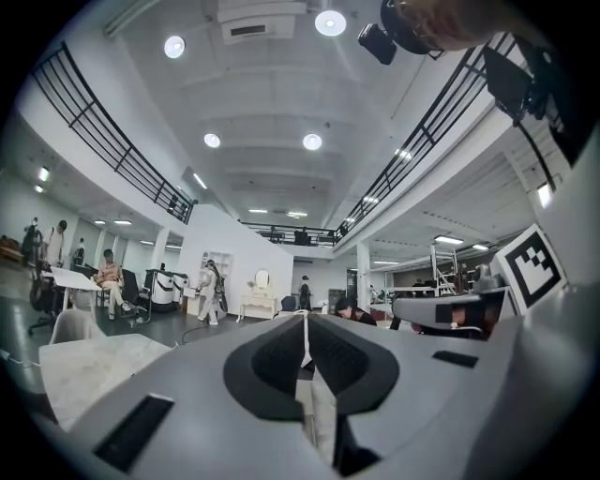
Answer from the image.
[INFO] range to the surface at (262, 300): 3.390 metres
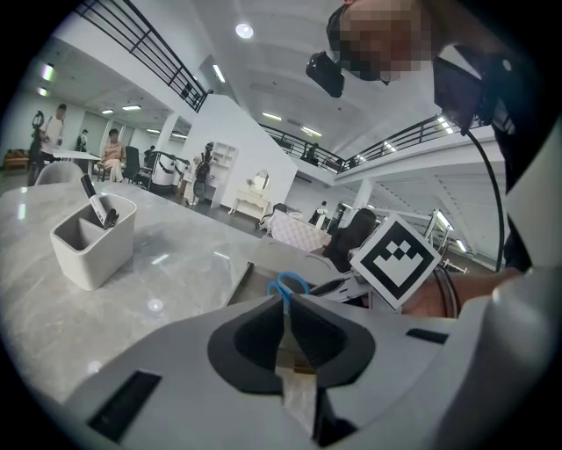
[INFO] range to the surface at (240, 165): 3.520 metres
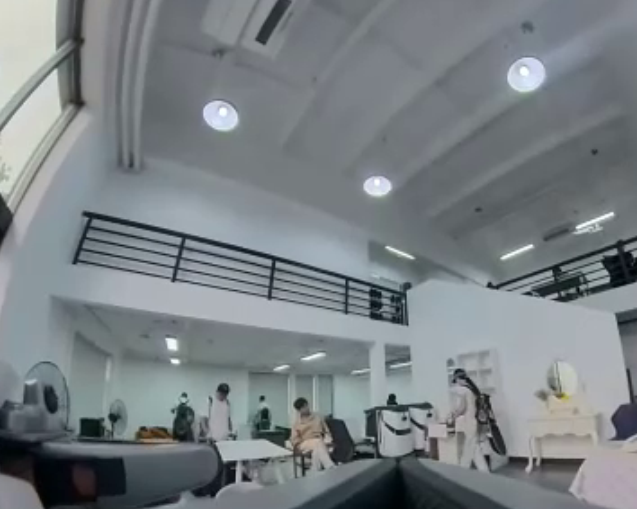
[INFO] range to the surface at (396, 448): 3.225 metres
